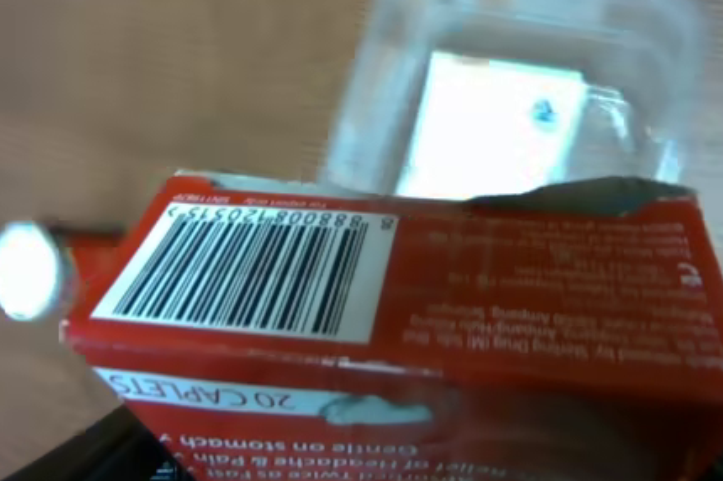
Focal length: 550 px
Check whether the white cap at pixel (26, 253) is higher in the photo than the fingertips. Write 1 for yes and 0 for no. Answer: 1
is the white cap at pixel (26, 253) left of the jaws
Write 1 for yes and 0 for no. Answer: 1
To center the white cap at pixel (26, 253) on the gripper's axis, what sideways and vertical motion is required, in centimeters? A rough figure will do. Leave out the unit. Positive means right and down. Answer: [-16, +5]
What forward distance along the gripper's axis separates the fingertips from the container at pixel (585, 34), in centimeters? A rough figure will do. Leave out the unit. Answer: 25
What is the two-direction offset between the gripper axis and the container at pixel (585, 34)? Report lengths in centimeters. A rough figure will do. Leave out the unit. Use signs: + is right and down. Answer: [+10, -3]
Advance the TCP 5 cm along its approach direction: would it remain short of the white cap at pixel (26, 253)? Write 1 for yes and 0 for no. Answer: 1
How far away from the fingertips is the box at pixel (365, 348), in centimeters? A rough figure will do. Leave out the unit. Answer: 4
